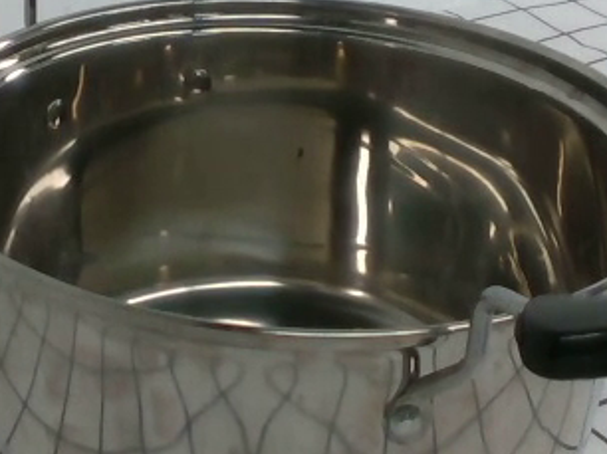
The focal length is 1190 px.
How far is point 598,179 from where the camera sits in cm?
39.2

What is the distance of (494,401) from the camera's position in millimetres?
305

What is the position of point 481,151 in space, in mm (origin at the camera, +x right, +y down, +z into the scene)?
(62, -27, 436)

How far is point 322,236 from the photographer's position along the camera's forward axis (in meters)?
0.483

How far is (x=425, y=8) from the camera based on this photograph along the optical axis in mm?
832

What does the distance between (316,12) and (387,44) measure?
3.1cm

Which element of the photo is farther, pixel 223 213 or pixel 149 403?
pixel 223 213

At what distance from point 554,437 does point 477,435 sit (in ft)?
0.113

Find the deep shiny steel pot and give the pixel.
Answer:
(296, 318)

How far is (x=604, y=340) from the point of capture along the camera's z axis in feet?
0.844

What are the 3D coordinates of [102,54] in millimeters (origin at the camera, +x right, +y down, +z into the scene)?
(-75, -65, 446)

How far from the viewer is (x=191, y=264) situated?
0.494 meters

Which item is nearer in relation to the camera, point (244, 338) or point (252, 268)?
point (244, 338)

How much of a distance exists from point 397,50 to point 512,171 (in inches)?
2.46

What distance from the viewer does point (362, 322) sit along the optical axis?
0.478 m

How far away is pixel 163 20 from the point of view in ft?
1.509

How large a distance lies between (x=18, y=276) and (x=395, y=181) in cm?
20.1
